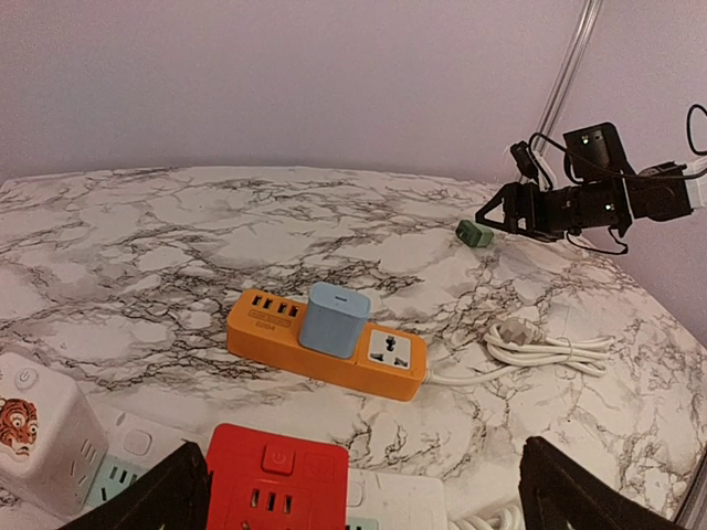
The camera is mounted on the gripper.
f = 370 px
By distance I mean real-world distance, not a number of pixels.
(1) How far is pixel (628, 80) located from pixel (464, 62)?
Solution: Straight line: 41.3 cm.
(2) What distance separates pixel (464, 62) from the camera?
Solution: Somewhere near 65.0 cm.
(3) Of the two, pixel (65, 369) and pixel (628, 80), which is closest to the camera?
Solution: That would be pixel (65, 369).
(4) Which of these two is further from the camera: pixel (246, 405), pixel (162, 95)?
Solution: Pixel (162, 95) is more distant.
(5) Report the depth value at pixel (628, 122).
Solution: I'd estimate 65.9 cm.
(6) Tell me the distance from the viewpoint to pixel (540, 356).
Solution: That's 35.0 cm.
(7) In the actual world, pixel (162, 95) is how far from pixel (65, 369)?
Solution: Estimated: 42.3 cm.
